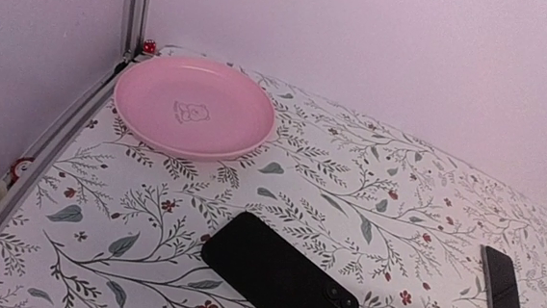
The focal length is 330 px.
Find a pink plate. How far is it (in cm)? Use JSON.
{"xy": [191, 107], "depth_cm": 40.8}
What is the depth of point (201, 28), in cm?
49.4
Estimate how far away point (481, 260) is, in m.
0.371
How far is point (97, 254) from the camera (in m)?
0.252
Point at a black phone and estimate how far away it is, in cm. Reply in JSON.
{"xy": [285, 285], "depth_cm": 27.4}
